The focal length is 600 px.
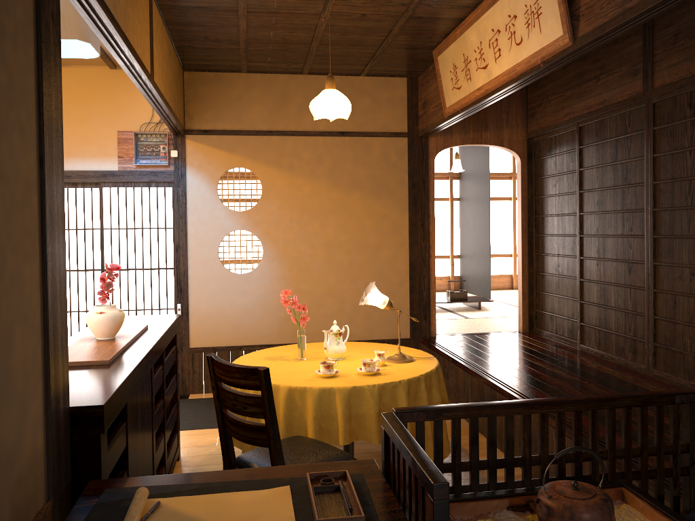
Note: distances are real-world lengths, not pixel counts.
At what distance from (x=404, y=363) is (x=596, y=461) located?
1.73 m

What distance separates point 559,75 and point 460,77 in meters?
1.43

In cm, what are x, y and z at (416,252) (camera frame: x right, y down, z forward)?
(69, 10, 600)

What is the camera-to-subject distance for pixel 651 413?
11.4 feet

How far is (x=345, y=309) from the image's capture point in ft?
19.4

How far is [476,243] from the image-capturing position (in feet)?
32.0

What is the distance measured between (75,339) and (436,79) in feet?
12.2

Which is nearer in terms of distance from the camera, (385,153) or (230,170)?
(385,153)

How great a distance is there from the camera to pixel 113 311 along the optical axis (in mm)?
3026

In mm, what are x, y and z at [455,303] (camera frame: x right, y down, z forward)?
(1567, 881, 8763)

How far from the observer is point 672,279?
4.12 m

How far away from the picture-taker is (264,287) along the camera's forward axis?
18.9 ft

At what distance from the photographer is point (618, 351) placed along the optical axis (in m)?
4.74

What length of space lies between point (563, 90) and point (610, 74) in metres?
0.72

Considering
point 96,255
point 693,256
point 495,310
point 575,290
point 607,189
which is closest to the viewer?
point 693,256

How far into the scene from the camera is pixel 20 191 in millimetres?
1581

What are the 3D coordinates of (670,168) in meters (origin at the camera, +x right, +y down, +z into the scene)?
(2.22, -0.51, 4.12)

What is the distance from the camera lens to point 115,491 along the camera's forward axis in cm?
173

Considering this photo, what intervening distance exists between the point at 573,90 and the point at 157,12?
350 centimetres

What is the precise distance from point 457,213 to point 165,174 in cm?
1028

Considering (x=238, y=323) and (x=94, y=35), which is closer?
(x=94, y=35)

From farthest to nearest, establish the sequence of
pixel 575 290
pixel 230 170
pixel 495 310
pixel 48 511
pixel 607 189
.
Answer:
pixel 230 170 > pixel 495 310 > pixel 575 290 > pixel 607 189 > pixel 48 511

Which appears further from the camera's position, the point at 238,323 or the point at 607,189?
the point at 238,323
